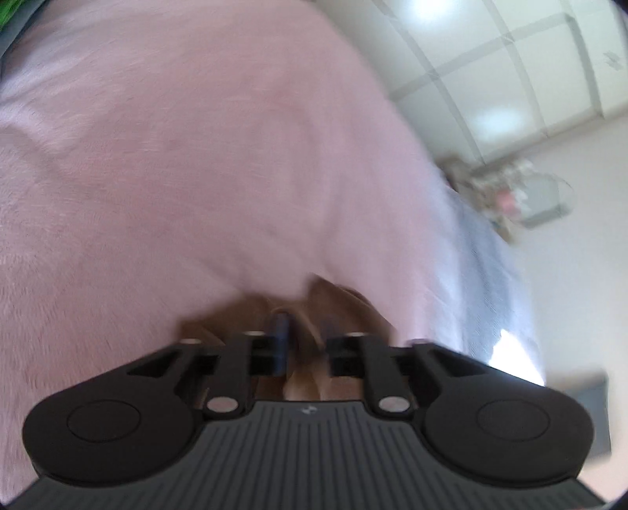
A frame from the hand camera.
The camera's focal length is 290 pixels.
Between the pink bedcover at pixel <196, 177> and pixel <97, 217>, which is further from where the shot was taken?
the pink bedcover at pixel <196, 177>
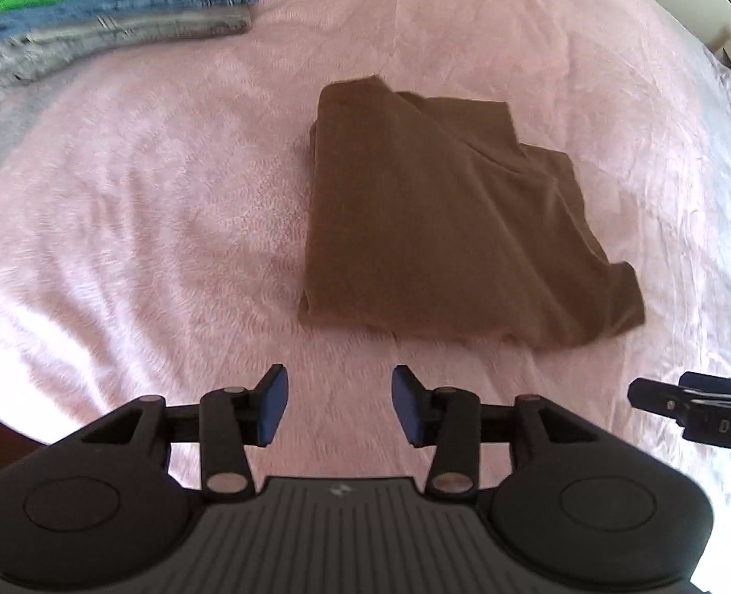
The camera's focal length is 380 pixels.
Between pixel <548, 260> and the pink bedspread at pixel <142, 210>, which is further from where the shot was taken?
pixel <548, 260>
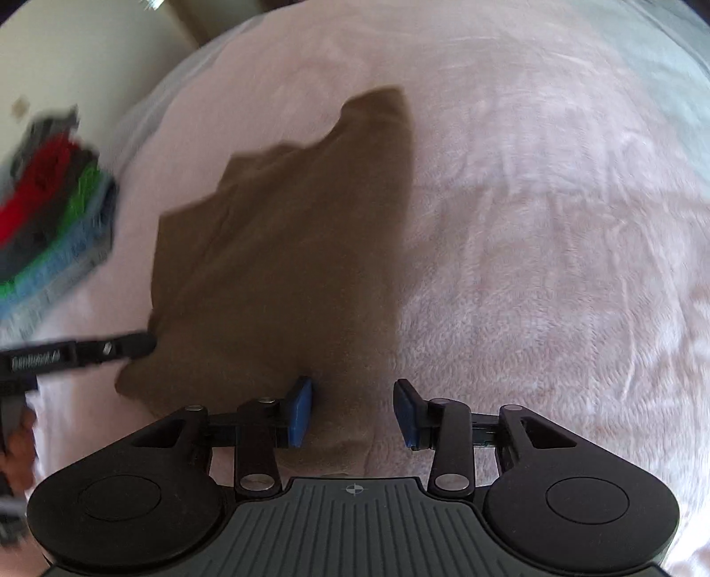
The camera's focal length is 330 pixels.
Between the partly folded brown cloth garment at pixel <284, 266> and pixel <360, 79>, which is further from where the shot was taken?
pixel <360, 79>
